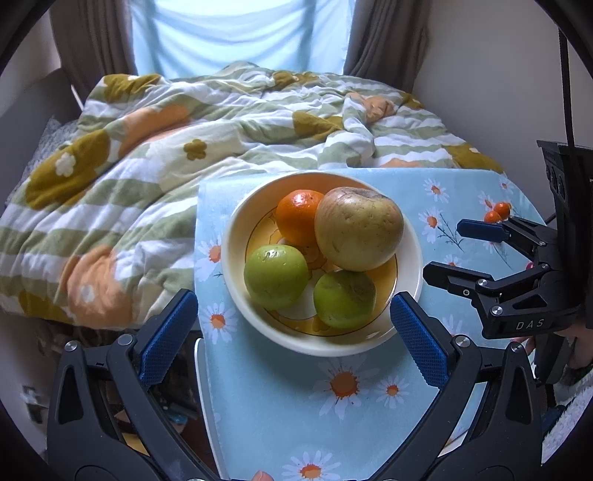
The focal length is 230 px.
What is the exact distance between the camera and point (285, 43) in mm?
1054

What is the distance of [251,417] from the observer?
0.475 ft

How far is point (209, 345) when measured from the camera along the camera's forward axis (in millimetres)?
177

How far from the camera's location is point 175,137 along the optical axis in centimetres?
55.2

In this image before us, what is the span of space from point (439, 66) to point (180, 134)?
1.36 m

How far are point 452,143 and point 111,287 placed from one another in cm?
117.5

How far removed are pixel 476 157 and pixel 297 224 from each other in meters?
0.76

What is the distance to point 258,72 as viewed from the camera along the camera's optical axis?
2.969 ft

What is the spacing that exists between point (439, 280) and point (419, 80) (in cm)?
149.9

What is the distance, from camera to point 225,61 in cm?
106.3

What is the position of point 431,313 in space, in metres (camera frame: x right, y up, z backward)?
(0.154, -0.099, -0.212)

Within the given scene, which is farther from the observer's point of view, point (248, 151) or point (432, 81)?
point (432, 81)

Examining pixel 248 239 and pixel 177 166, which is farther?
pixel 177 166

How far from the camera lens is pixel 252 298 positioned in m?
0.18

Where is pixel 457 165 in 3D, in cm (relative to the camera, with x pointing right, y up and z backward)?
(53.4, 20.1, -59.6)

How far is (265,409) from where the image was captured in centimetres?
15.1

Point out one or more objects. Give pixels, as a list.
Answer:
- daisy-print table (334, 426)

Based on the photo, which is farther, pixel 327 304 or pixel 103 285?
pixel 103 285
